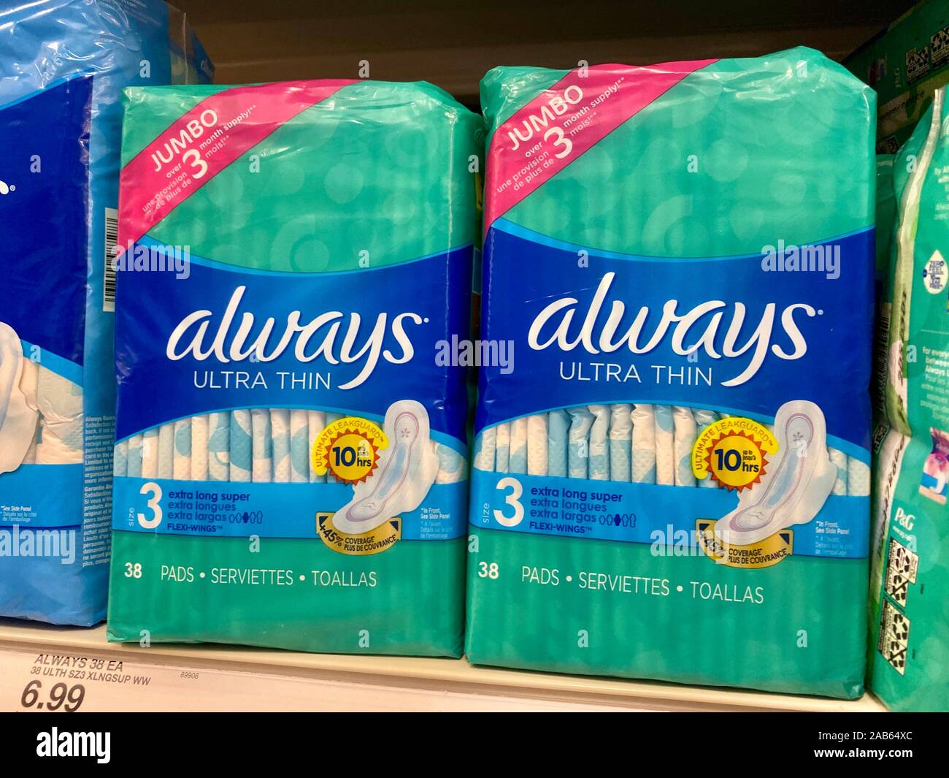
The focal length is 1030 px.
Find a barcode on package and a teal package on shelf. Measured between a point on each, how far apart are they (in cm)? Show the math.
Barcode on package: pixel (110, 259), depth ≈ 44.7 cm
Teal package on shelf: pixel (674, 372), depth ≈ 39.7 cm
Difference in the image plane ≈ 23.9 cm
Depth difference = 44.7 - 39.7 = 5.0 cm
Straight-line distance = √(difference in the image plane² + depth difference²) = √(23.9² + 5.0²) = 24.4 cm
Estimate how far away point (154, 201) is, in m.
0.428
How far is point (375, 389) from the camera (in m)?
0.415
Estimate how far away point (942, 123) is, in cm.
37.7
